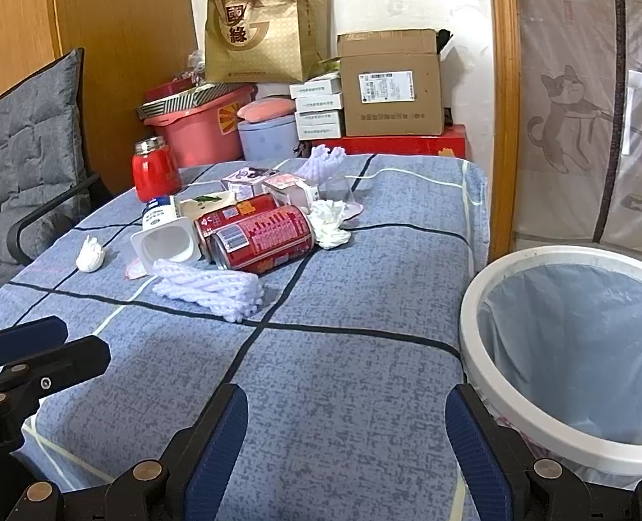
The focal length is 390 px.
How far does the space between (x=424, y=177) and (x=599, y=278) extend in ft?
0.902

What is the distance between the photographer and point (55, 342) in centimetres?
18.6

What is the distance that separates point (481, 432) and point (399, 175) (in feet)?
1.539

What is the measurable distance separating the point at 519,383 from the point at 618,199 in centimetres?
123.6

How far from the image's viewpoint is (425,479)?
6.78 inches

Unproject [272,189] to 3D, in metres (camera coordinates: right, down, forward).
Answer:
(-0.054, -0.078, 0.427)

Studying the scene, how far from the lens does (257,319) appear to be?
30.0 cm

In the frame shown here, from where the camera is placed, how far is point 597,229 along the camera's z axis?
123.0 centimetres

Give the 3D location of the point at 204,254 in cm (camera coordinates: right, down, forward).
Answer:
(-12.4, -0.7, 40.7)

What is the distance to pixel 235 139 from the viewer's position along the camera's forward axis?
1105 millimetres

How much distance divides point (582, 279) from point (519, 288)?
75 millimetres

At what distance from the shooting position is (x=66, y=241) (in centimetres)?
54.4

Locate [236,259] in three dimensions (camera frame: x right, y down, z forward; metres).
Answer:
(-0.072, -0.001, 0.331)

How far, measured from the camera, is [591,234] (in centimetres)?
125.5

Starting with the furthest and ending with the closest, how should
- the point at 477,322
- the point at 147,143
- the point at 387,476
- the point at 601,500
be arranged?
the point at 147,143, the point at 477,322, the point at 387,476, the point at 601,500

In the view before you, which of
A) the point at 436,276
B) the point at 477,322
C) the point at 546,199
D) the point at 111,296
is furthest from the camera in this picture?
the point at 546,199

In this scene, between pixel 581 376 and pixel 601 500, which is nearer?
pixel 601 500

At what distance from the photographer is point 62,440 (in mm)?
221

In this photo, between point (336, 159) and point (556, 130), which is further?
point (556, 130)

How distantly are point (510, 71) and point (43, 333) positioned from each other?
3.599ft

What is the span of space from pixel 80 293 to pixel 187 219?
0.533 feet

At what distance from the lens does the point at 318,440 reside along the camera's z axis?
19.6 cm

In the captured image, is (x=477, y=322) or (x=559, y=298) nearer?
(x=477, y=322)
